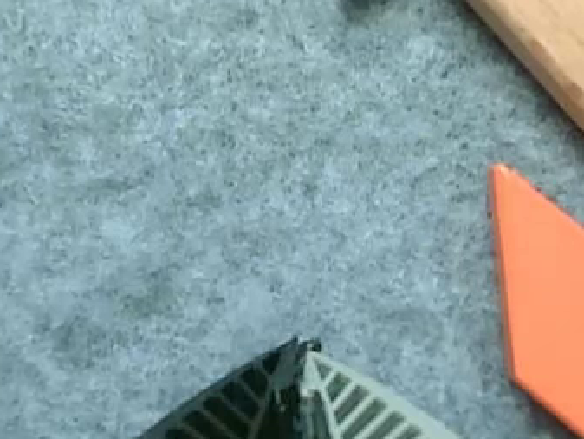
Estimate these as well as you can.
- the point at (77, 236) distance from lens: 13.7cm
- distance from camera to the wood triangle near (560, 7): 12.3cm
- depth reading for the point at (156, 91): 13.8cm
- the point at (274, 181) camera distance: 13.4cm
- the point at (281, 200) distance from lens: 13.4cm
